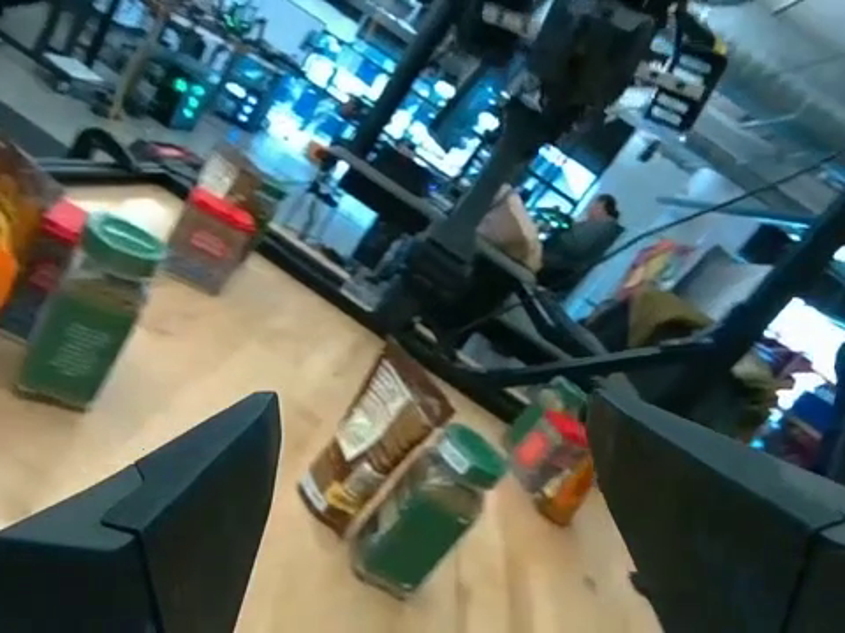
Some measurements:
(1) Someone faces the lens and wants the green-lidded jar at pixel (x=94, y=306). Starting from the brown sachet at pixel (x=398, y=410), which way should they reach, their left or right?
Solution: Right
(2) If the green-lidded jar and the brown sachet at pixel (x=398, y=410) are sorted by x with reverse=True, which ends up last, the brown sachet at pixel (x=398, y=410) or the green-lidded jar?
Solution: The green-lidded jar
